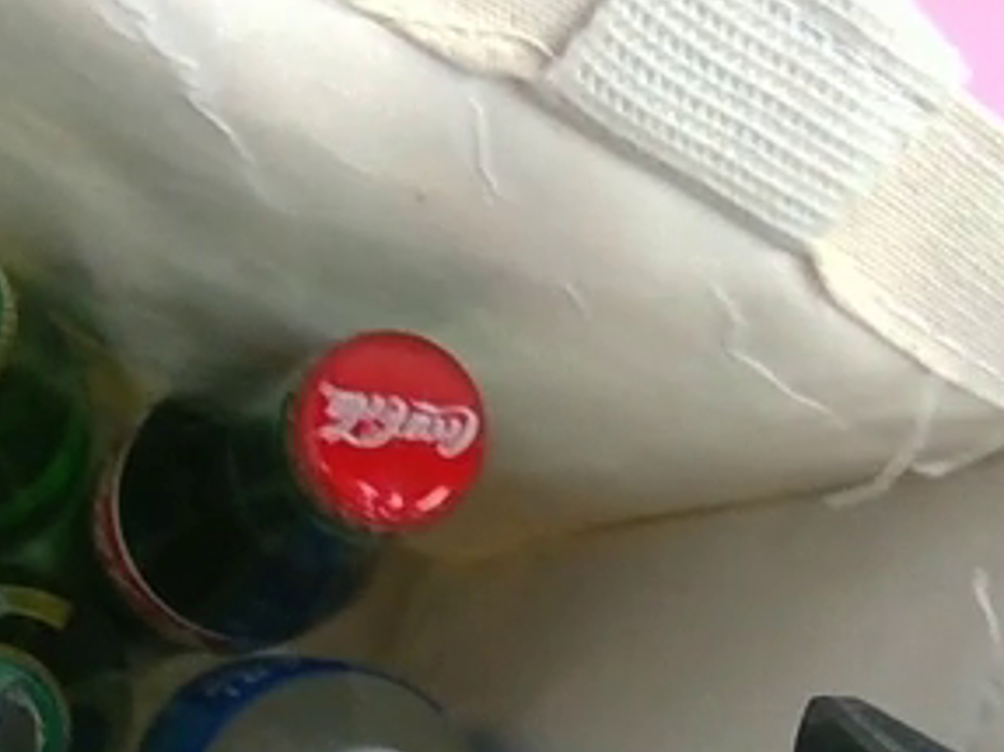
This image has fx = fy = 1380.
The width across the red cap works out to 26 millimetres.
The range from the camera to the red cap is 182 millimetres.
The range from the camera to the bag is 153 millimetres.
